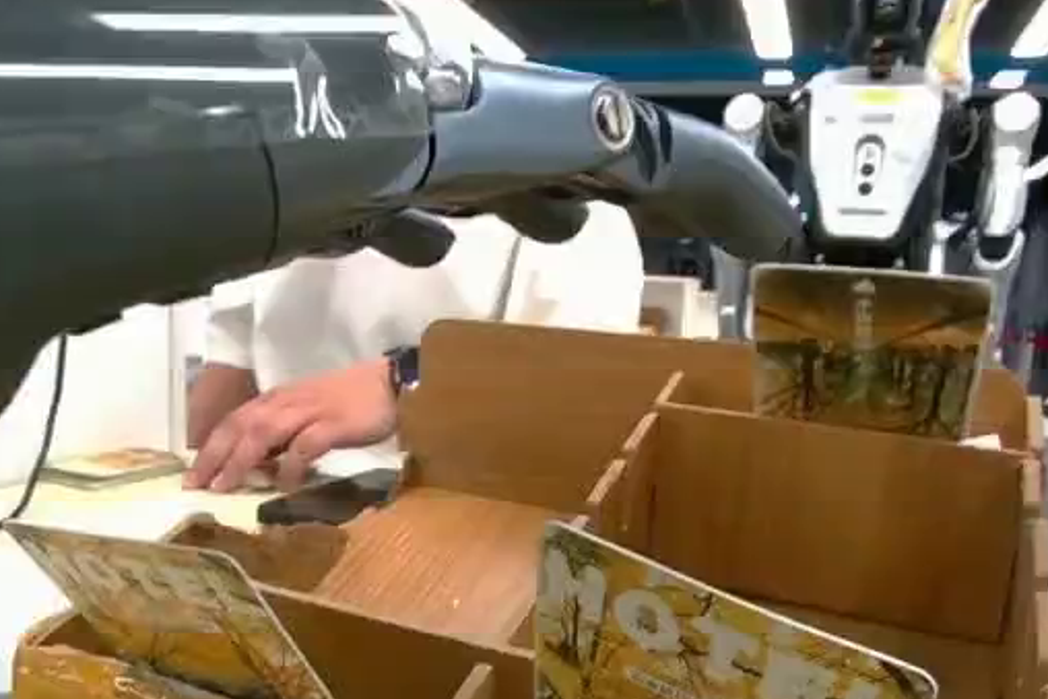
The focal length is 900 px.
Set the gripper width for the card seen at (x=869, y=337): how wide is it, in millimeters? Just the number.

53

